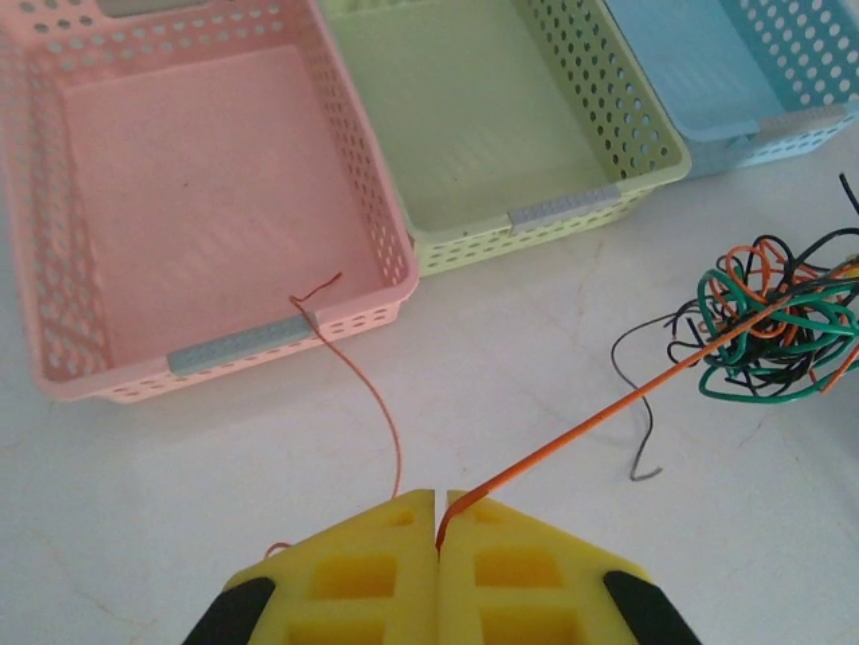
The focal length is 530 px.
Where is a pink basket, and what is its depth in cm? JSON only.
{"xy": [197, 178], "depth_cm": 40.0}
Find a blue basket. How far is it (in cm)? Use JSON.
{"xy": [756, 77], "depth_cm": 50.5}
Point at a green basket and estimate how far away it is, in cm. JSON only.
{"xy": [526, 133], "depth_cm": 45.1}
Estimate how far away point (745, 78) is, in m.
0.504
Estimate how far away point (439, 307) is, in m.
0.392
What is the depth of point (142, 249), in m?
0.376
